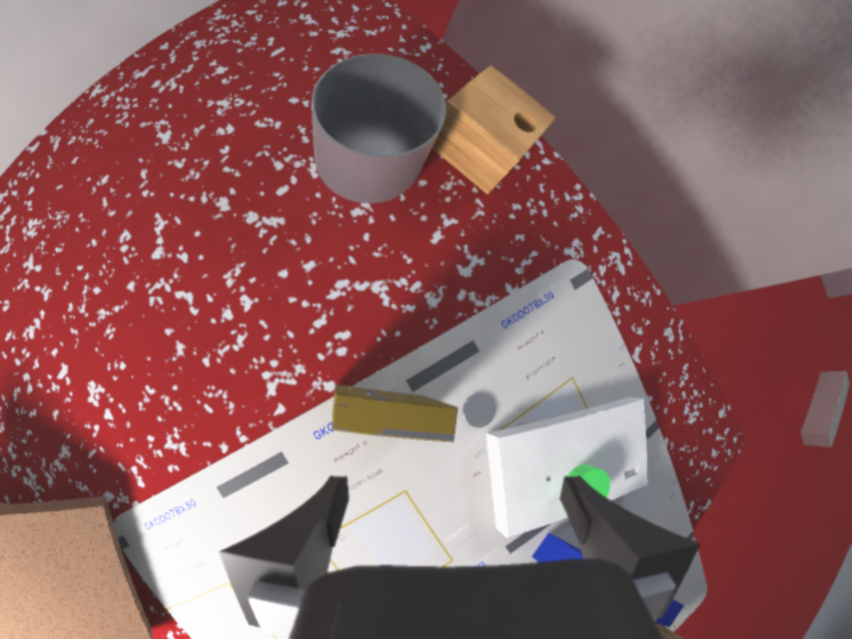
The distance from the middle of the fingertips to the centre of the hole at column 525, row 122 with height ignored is 22 cm.
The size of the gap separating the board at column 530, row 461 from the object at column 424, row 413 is 5 cm.
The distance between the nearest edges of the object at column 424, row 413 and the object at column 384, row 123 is 13 cm.
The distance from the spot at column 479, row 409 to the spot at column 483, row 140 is 18 cm.
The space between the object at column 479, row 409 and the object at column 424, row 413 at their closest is 3 cm.
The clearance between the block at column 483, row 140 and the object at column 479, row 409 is 15 cm.
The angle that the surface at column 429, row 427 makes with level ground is 0°.
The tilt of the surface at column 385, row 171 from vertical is 0°.
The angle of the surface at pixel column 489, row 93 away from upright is 90°.
